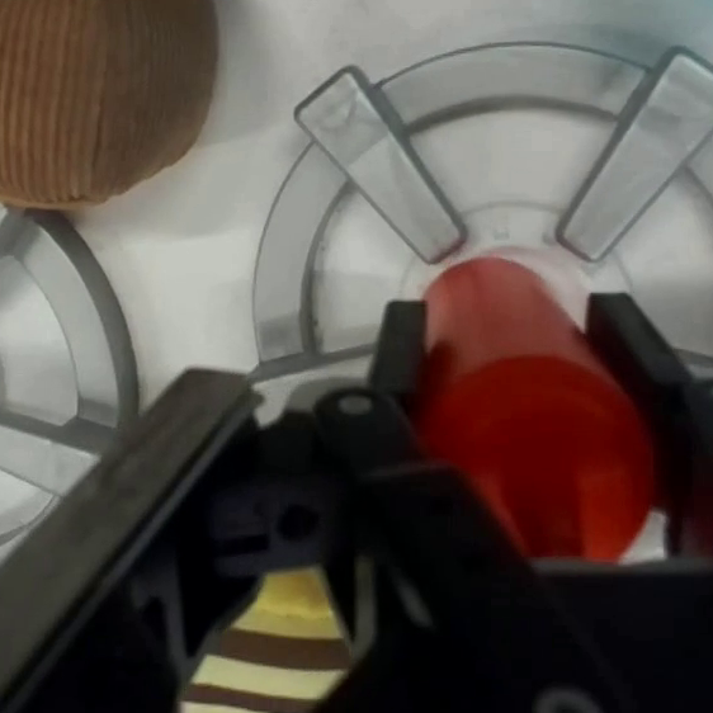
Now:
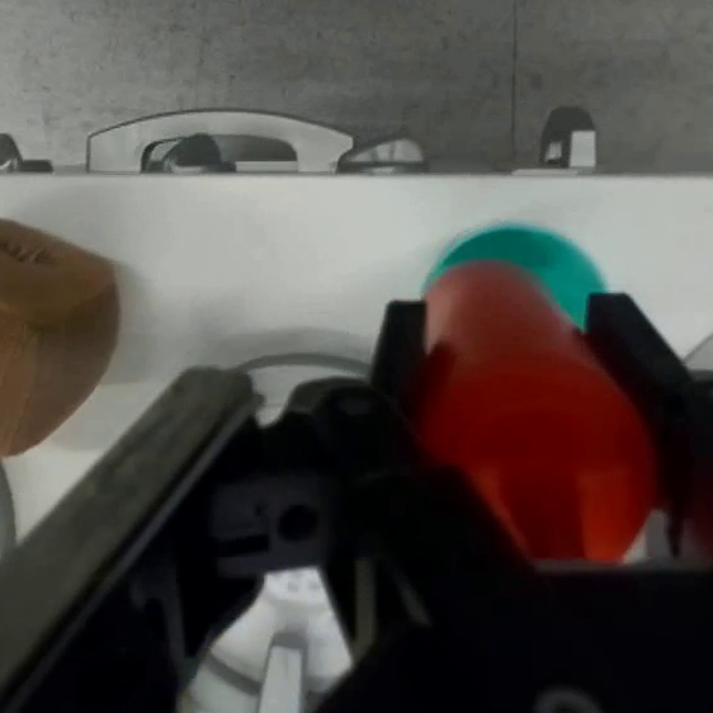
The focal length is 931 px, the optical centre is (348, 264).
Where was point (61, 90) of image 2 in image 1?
out of view
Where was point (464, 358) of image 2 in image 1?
on the gripper
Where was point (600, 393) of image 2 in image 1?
on the gripper
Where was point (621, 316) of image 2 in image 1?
on the gripper
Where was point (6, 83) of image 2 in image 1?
out of view
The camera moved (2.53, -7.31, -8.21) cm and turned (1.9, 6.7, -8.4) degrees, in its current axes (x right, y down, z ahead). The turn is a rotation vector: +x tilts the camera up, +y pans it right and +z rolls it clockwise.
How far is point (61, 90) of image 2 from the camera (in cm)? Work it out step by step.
Match in image 1: out of view, so can't triangulate
Depth ≈ 78.5 cm
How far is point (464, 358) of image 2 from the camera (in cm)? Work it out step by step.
Match in image 1: it moves with the camera, so can't triangulate
Depth ≈ 13.8 cm
